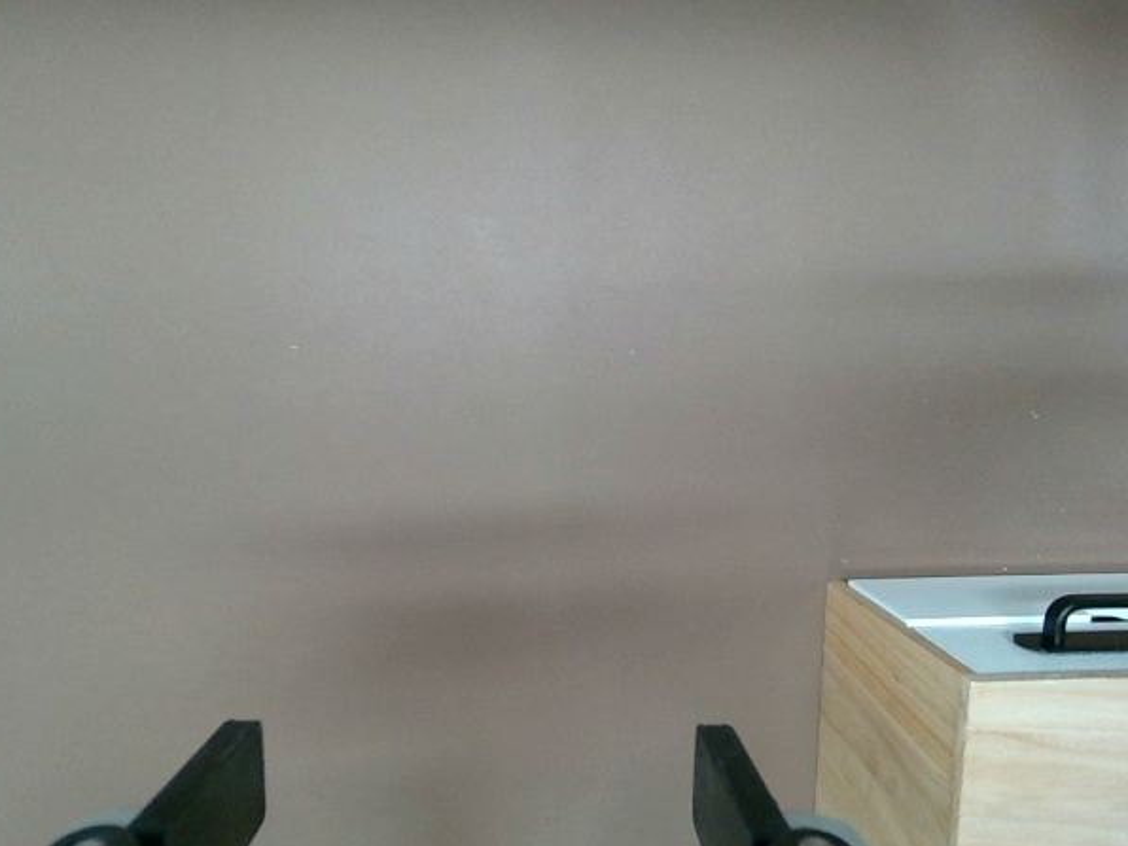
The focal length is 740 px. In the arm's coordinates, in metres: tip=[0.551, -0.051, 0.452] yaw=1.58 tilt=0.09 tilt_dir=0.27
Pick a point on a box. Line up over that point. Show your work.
Box: pixel (973, 746)
Where the gripper would land: (503, 444)
Offset right in the picture: about 0.284 m
Offset up in the picture: about -0.164 m
Picture right, in the arm's axes = (cos(yaw), sin(yaw)) = (cos(1.58), sin(1.58)) = (-0.009, 1.000)
Picture up, in the arm's axes = (-sin(yaw), cos(yaw)) = (-1.000, -0.009)
Move = offset right * picture right + offset up * picture up = 0.284 * (-0.009, 1.000) + (-0.164) * (-1.000, -0.009) = (0.161, 0.285) m
New position = tip + move = (0.551, -0.051) + (0.161, 0.285) = (0.712, 0.234) m
Length of the move = sqrt(0.161^2 + 0.285^2) = 0.327 m
Lined up before the move (within 0.02 m)? 0.327 >= 0.02, so no
